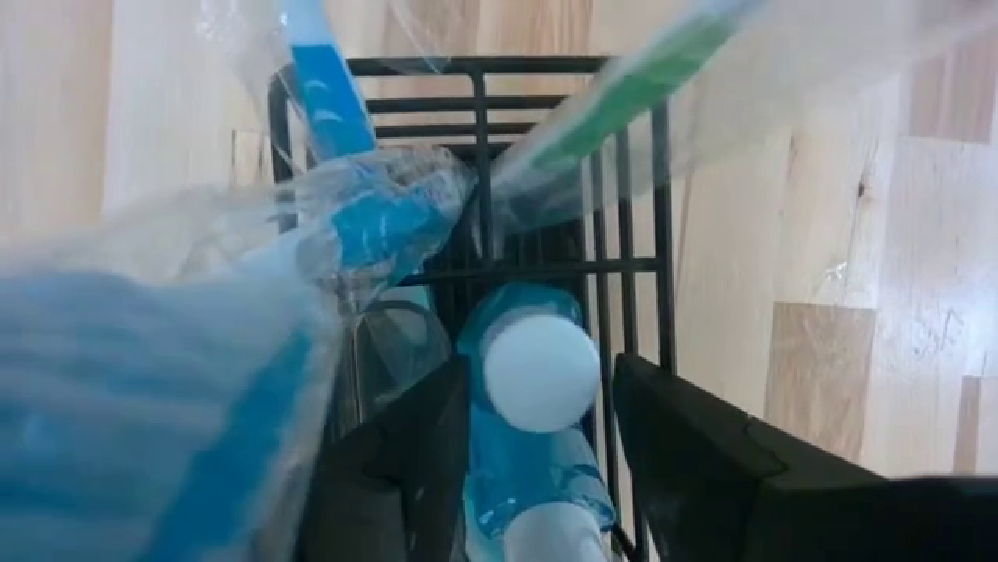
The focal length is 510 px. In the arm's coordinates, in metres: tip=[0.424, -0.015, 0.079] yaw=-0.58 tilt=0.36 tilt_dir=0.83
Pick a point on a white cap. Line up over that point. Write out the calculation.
White cap: pixel (541, 356)
Going straight down, the gripper lands at: (548, 373)
Gap right in the image ≈ -0.004 m
Gap up in the image ≈ 0.006 m
Image right, in the arm's axes = (cos(yaw), sin(yaw)) = (cos(-0.58), sin(-0.58)) = (0.836, -0.548)
Image up, in the arm's axes = (-sin(yaw), cos(yaw)) = (0.548, 0.836)
Move = gap right × image right + gap up × image up = -0.004 × (0.836, -0.548) + 0.006 × (0.548, 0.836) = (0.000, 0.007) m
New position = tip + move = (0.424, -0.015) + (0.000, 0.007) = (0.424, -0.008) m
Distance to move = √(0.000² + 0.007²) = 0.007 m
Already lined up (within 0.02 m)? 0.007 < 0.02, so yes
